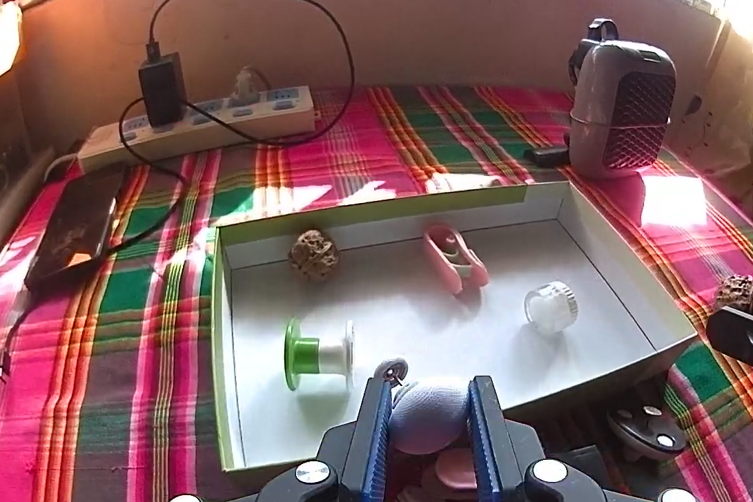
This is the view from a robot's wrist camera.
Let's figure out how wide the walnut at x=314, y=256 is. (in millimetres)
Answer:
27 millimetres
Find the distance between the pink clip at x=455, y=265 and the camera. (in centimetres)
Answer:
25.1 centimetres
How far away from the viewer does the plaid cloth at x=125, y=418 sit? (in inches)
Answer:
6.8 inches
